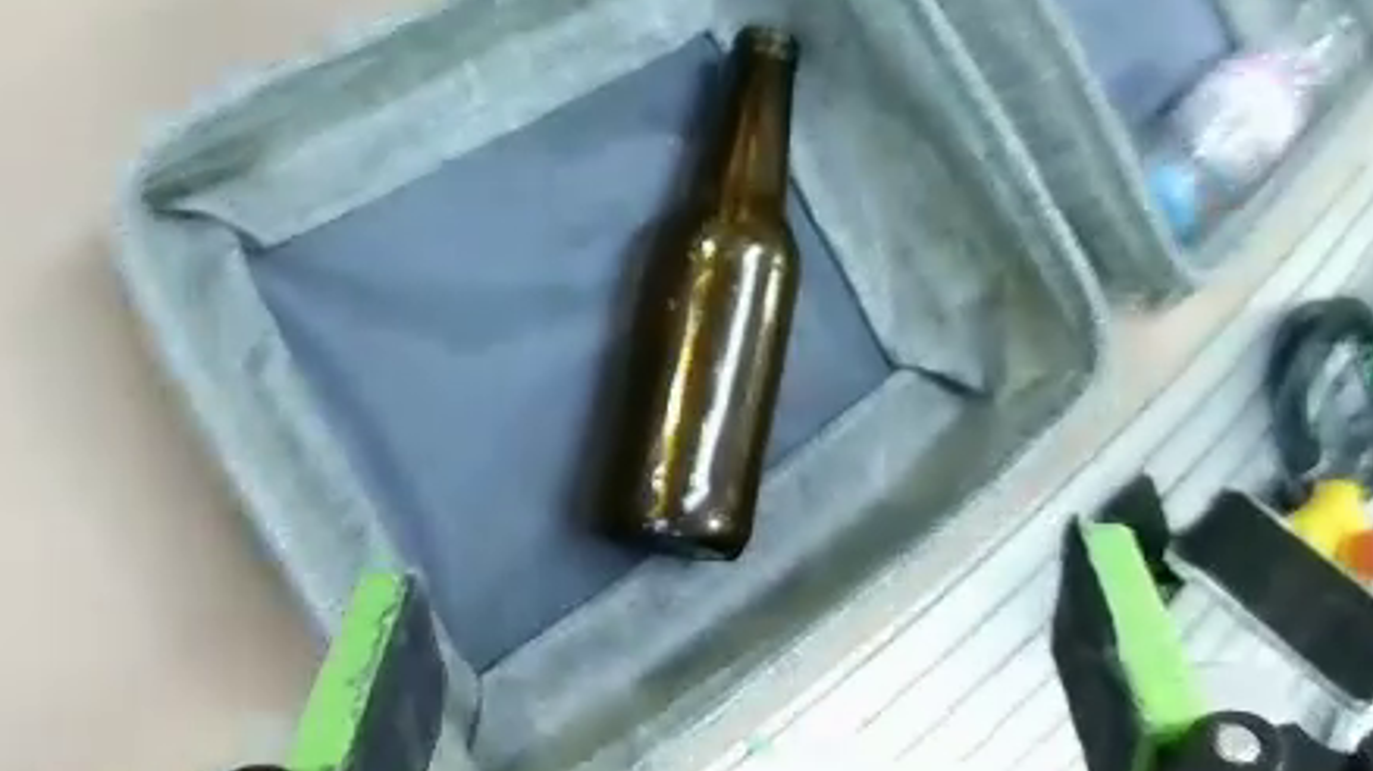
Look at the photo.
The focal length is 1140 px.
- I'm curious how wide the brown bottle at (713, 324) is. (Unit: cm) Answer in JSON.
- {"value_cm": 4.8}
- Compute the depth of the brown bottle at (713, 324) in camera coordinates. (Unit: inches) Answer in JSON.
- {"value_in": 14.4}
